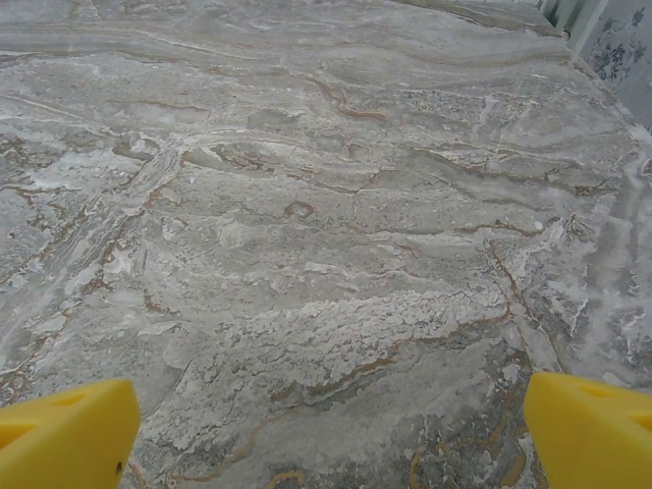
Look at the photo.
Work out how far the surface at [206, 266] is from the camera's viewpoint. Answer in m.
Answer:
That's 0.181m.
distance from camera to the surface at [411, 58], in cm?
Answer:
About 30.4cm from the camera.
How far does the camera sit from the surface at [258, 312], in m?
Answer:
Its depth is about 0.168m.
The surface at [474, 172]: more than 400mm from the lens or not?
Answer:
no
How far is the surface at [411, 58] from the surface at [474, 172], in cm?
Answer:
approx 12.8cm
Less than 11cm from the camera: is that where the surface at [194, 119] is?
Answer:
no
